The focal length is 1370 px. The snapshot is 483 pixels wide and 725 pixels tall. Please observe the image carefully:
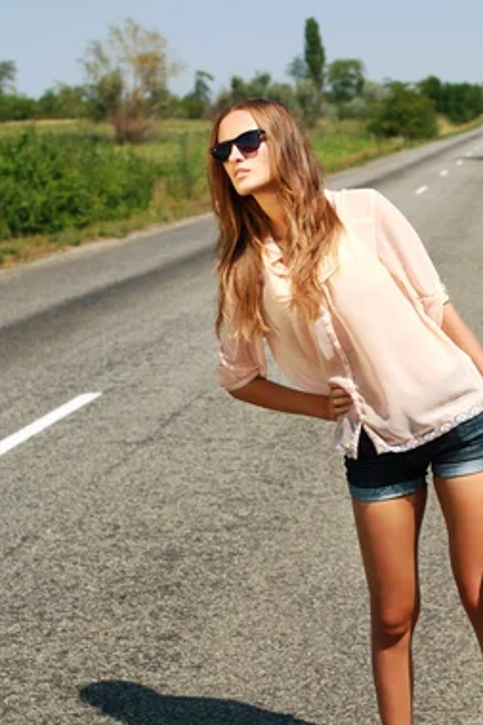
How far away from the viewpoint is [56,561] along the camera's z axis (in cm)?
527

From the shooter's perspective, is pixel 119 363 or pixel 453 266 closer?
pixel 119 363

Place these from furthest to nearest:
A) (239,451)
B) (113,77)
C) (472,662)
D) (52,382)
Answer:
(113,77), (52,382), (239,451), (472,662)

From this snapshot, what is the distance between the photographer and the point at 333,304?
115 inches

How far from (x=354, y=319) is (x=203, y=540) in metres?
2.72

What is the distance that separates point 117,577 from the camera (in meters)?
5.08

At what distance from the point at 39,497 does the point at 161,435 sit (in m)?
1.30

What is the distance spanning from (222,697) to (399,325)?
1532 mm

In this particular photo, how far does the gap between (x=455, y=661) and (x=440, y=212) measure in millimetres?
19162

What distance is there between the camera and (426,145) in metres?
67.7

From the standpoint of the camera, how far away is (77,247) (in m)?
20.1

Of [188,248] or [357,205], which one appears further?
[188,248]

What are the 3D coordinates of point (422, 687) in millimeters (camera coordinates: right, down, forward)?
(532, 956, 3988)

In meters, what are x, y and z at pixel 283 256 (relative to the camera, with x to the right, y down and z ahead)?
(0.09, -0.23, 2.95)

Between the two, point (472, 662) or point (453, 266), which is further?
point (453, 266)

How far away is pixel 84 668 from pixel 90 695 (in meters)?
0.21

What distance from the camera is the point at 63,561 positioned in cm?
527

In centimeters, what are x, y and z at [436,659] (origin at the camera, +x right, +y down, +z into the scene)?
(60, 92, 420)

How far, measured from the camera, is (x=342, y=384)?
9.82ft

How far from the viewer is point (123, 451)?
7.06m

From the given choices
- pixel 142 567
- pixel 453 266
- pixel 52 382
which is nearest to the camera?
pixel 142 567

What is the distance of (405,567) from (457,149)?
57.2 metres

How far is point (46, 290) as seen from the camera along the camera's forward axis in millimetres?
14659
